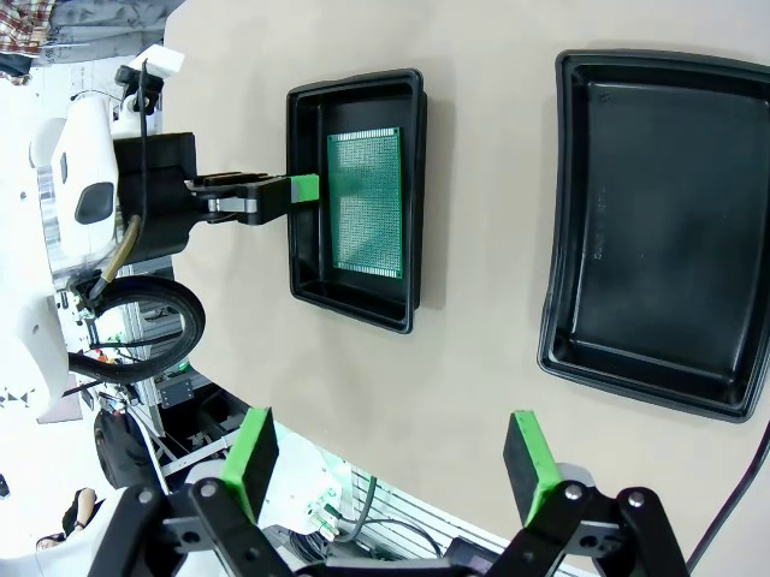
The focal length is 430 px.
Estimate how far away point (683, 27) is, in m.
0.17
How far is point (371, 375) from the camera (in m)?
0.40
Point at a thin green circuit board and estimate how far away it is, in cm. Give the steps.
Pixel: (365, 159)
Edges: (363, 131), (367, 272)
Apparent size = √((367 − 363)² + (272 − 131)²) = 141 px
Actual size ≈ 12.0 cm
Distance from the camera = focal length × actual size ÷ apparent size = 430 × 12.0 ÷ 141 = 36.6 cm
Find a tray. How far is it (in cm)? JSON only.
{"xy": [656, 317], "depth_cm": 22.5}
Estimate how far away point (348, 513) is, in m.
0.70
